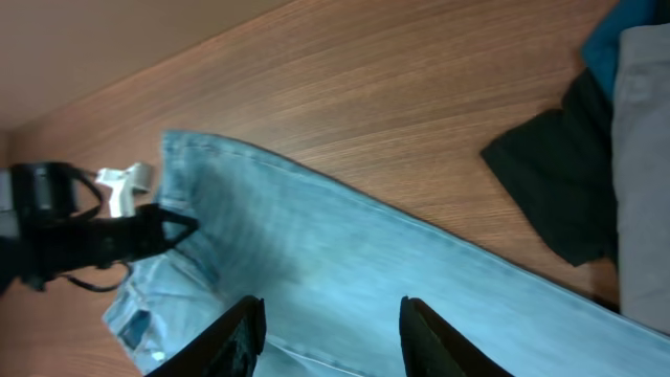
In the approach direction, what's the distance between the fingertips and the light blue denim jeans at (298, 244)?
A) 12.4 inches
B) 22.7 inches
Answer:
A)
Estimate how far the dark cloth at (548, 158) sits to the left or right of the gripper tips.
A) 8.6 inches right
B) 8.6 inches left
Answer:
A)
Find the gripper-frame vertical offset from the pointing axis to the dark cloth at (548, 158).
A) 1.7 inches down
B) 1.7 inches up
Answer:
A)
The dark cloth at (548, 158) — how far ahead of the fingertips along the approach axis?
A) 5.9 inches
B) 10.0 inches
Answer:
B)
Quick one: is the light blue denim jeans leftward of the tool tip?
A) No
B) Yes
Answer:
B)
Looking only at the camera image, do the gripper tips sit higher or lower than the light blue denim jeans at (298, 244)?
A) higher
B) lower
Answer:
B)
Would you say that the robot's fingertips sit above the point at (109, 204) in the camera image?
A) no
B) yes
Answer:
A)
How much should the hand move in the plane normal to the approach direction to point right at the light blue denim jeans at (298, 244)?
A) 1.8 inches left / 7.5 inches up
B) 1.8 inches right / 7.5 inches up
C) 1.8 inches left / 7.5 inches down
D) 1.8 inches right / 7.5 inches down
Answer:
C)
